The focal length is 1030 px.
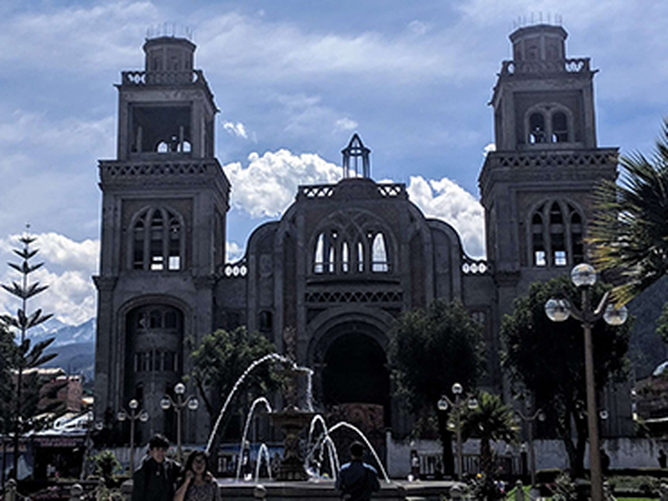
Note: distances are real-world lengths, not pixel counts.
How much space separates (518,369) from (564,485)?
24.5m

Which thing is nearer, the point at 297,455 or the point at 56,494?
the point at 297,455

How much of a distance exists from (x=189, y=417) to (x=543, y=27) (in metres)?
33.3

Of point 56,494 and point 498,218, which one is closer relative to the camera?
point 56,494

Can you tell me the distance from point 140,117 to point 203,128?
4.85 meters

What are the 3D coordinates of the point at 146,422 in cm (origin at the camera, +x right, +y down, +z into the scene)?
(-1100, 1010, 5970)

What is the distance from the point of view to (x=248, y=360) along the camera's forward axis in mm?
54291

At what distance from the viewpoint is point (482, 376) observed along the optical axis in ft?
191

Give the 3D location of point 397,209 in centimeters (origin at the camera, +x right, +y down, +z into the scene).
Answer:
(390, -257, 6448)

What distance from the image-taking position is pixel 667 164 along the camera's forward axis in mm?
14559

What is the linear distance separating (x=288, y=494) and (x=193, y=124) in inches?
1853

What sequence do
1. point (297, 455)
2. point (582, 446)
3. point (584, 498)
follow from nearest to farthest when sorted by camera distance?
1. point (297, 455)
2. point (584, 498)
3. point (582, 446)

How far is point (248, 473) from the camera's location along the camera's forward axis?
173ft

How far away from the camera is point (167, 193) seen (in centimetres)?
6463

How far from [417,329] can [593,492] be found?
134 feet

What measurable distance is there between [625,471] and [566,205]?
62.3ft

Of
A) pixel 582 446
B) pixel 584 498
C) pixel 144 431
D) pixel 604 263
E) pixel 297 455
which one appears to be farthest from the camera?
pixel 144 431

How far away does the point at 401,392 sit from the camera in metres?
55.0

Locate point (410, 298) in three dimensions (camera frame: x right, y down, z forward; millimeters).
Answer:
(4560, 2928, 62909)

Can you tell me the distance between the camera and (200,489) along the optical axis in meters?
10.6

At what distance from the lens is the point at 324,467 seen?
41.6 meters

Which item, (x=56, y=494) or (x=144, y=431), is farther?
(x=144, y=431)

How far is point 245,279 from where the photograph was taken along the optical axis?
64147 mm
